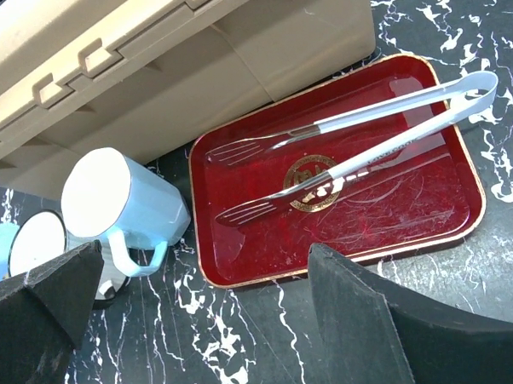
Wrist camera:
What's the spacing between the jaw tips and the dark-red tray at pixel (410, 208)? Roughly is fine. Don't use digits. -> twenty-two centimetres
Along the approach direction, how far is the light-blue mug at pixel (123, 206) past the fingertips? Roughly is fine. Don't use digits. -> eleven centimetres
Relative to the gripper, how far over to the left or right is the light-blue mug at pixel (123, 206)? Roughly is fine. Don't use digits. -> left by seven centimetres
